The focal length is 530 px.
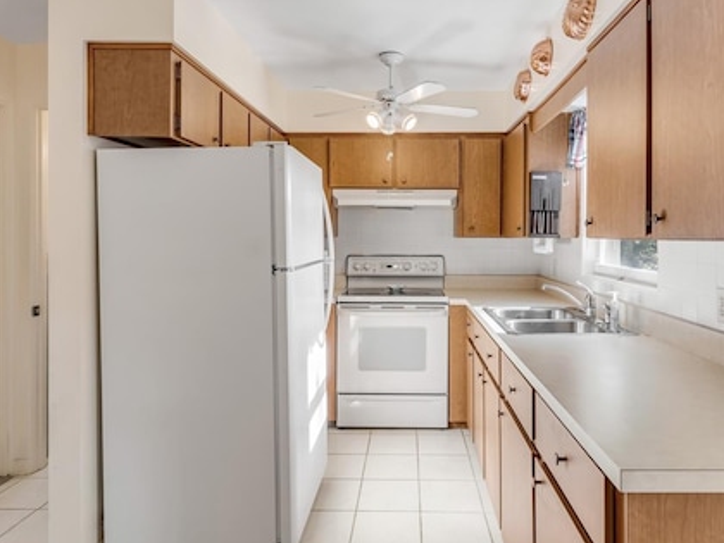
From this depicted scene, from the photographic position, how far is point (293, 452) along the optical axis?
2.25 meters

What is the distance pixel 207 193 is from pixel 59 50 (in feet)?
2.56

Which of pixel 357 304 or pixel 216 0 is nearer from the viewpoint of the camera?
pixel 216 0

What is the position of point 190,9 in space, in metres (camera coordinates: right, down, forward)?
(-0.71, -1.09, 2.21)

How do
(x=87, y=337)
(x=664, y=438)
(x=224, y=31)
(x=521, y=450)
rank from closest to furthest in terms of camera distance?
(x=664, y=438)
(x=521, y=450)
(x=87, y=337)
(x=224, y=31)

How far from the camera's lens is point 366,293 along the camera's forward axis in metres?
4.10

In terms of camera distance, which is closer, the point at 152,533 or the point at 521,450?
the point at 521,450

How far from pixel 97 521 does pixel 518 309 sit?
2279mm

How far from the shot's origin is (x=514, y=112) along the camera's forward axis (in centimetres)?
351

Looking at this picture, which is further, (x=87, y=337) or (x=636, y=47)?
(x=87, y=337)

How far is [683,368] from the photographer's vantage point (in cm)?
165

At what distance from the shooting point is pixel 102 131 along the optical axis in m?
2.13

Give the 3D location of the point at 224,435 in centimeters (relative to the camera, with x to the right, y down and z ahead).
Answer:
(-53, 64, 222)

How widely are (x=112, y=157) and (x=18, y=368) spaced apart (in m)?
1.61

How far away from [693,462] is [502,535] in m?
1.55

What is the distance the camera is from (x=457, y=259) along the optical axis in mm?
4202

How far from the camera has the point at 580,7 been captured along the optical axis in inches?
73.8

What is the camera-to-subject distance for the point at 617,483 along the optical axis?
979 mm

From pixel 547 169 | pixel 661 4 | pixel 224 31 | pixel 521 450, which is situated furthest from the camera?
pixel 547 169

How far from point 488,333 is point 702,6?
174 centimetres

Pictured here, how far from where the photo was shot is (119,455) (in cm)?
225

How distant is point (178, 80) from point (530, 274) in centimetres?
297

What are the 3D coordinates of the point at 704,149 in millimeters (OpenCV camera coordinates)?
(781, -278, 1135)
